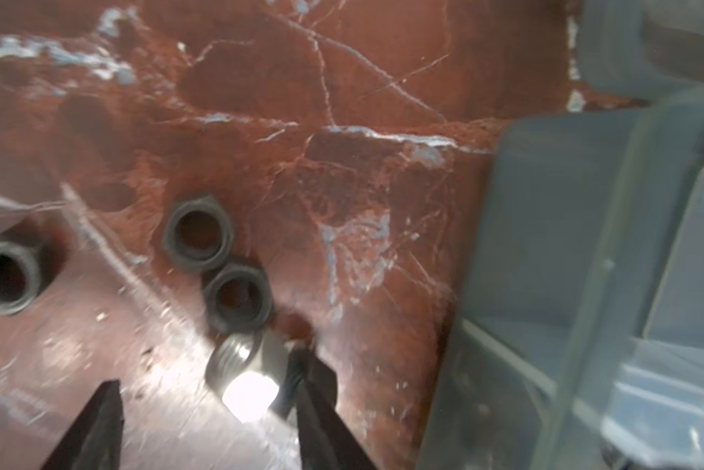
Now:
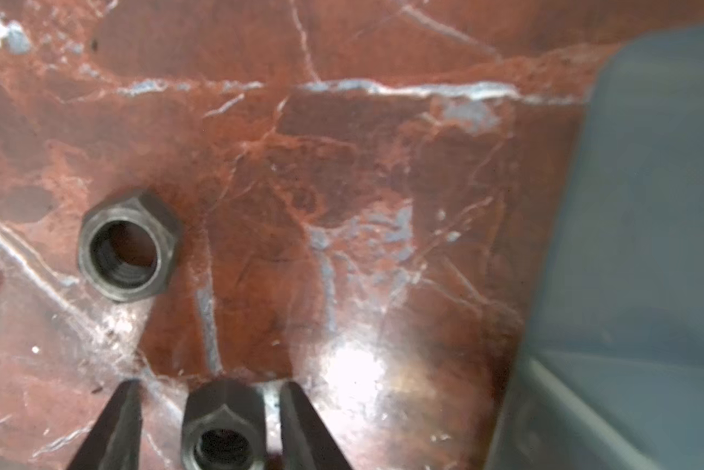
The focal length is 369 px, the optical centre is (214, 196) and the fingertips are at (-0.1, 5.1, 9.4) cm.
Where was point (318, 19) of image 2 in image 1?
[337, 85]
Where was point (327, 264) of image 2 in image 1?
[332, 252]
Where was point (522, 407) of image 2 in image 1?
[457, 355]
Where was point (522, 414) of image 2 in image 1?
[457, 360]
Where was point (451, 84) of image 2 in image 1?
[416, 135]
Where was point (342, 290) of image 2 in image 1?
[340, 273]
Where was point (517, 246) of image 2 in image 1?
[453, 245]
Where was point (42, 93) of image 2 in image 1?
[138, 115]
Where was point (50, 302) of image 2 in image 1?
[119, 277]
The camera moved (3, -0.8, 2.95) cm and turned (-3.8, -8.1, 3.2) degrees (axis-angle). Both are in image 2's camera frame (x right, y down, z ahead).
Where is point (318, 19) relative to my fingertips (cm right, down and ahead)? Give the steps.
Same point in image 1: (337, 85)
Lens distortion: small
Without the rotation = (337, 85) rotated by (3.8, 8.1, -3.2) degrees = (394, 41)
Shift in x = 394 - 318 = 76 px
Pixels from centre = 394 - 214 = 180 px
Depth = (focal length · move right - pixels from centre · move ahead) / shift = (369 · 3 - 180 · 2.95) / 76 = (1107 - 531) / 76 = 576 / 76 = 7.6 cm
Right of the camera ≈ 2.2 cm
Down from the camera ≈ -3.4 cm
Offset = (right, down, depth) - fingertips = (2.2, -3.4, 7.6) - (-0.1, 5.1, 9.4) = (2.3, -8.5, -1.8) cm
Between the fingers? no
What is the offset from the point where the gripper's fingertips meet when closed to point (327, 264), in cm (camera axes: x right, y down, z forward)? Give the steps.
Same point in image 1: (332, 252)
Lens distortion: small
Without the rotation = (332, 252) rotated by (3.8, 8.1, -3.2) degrees = (394, 221)
Shift in x = 394 - 327 = 67 px
Pixels from centre = 394 - 214 = 180 px
Depth = (focal length · move right - pixels from centre · move ahead) / shift = (369 · 3 - 180 · 2.95) / 67 = (1107 - 531) / 67 = 576 / 67 = 8.6 cm
Right of the camera = (x - centre x) · depth / focal length = (327 - 214) · 8.6 / 369 = 2.6 cm
Down from the camera = (y - centre y) · depth / focal length = (264 - 196) · 8.6 / 369 = 1.6 cm
Offset = (right, down, depth) - fingertips = (2.6, 1.6, 8.6) - (-0.1, 5.1, 9.4) = (2.7, -3.5, -0.8) cm
Between the fingers? no
